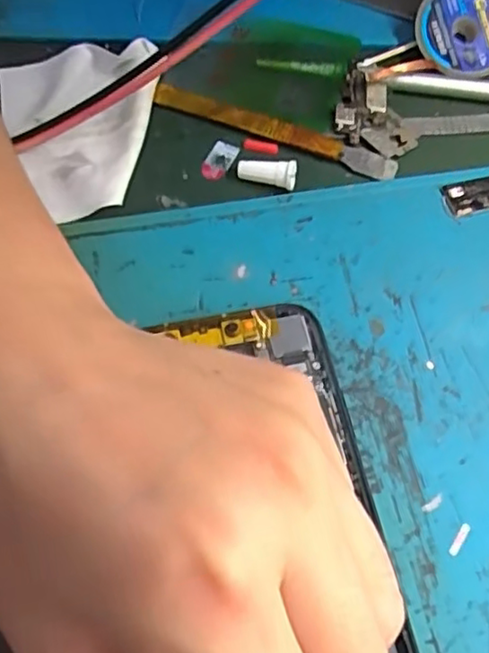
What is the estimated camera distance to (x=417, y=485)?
20.1 centimetres

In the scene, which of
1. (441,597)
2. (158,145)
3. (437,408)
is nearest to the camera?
(441,597)

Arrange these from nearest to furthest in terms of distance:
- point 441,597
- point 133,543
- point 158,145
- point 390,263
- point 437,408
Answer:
point 133,543
point 441,597
point 437,408
point 390,263
point 158,145

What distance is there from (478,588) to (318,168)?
0.162m

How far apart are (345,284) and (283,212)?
0.127 feet

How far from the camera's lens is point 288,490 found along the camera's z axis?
126 millimetres

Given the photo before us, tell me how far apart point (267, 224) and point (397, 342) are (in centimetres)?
6.7

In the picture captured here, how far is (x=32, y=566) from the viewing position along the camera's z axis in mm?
128

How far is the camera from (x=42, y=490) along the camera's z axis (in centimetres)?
12.5

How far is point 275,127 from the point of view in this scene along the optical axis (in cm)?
26.2

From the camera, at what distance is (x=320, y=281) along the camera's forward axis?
0.233m

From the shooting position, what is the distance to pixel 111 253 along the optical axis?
0.779 ft

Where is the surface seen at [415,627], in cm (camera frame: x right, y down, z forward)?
(4.8, 8.5, 18.3)

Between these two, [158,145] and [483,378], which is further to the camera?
[158,145]

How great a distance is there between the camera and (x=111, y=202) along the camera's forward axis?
24.6 cm

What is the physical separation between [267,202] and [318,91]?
0.064 meters

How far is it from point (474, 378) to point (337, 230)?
0.074 m

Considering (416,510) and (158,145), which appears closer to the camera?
(416,510)

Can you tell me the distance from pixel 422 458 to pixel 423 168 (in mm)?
122

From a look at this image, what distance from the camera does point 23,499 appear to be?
0.127m

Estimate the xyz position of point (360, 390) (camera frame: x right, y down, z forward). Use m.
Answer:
(0.039, 0.021, 0.215)

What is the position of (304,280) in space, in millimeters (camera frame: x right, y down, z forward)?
(22, -17, 233)

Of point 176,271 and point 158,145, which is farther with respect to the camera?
point 158,145
